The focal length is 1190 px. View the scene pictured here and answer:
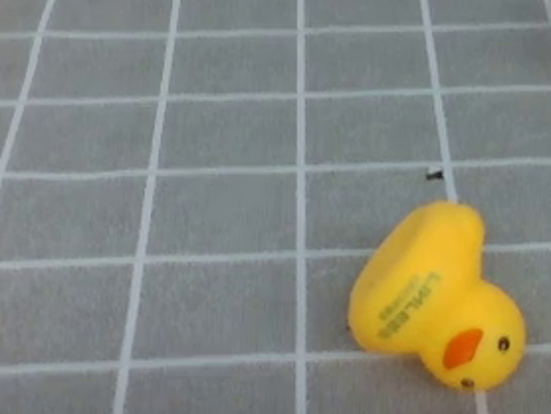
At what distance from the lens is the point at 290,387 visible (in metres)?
0.341

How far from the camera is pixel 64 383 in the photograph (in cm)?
34.7

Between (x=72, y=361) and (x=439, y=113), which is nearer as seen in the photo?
(x=72, y=361)

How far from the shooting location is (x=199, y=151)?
0.417 meters

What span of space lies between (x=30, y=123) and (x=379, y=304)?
0.543 feet

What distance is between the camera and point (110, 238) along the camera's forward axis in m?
0.388

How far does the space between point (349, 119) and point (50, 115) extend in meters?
0.106

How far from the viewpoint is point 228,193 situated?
400mm

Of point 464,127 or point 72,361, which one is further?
point 464,127

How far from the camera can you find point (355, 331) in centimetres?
33.8

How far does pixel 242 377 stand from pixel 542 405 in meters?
0.084

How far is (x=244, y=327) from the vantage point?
0.358 m

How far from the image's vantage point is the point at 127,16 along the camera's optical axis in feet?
1.574

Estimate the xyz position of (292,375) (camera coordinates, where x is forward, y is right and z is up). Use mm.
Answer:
(344, 5, -48)

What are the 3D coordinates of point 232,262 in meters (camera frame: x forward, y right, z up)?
(0.378, -0.013, -0.017)

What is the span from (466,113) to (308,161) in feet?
0.202

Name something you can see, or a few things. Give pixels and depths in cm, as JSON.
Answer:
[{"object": "yellow toy duck", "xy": [437, 300], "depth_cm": 32.3}]

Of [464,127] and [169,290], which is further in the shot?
[464,127]
